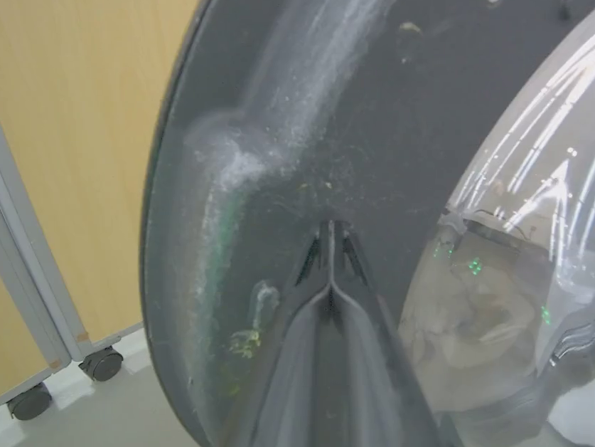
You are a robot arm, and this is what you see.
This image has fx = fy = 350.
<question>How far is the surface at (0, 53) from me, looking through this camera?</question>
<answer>0.483m</answer>
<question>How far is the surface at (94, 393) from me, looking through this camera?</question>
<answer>0.729m</answer>
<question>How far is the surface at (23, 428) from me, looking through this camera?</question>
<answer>0.675m</answer>
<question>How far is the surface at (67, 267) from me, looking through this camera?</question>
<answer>0.652m</answer>
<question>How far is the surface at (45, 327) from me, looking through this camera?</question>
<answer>0.668m</answer>
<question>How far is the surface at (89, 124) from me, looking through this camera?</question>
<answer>0.588m</answer>
